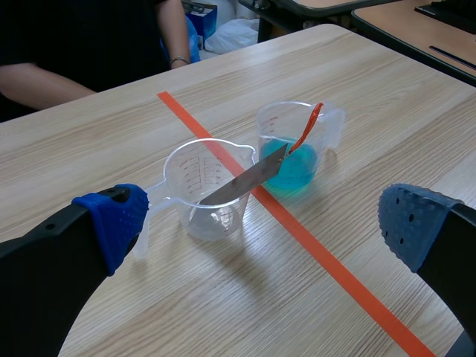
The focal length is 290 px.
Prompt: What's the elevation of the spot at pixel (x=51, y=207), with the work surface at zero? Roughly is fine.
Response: ~0 cm.

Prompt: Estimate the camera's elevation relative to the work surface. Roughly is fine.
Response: ~31 cm.

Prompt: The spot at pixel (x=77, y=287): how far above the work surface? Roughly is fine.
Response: ~22 cm.

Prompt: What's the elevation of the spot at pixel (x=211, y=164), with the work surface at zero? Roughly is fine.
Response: ~5 cm.

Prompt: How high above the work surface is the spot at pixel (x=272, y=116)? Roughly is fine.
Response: ~7 cm.

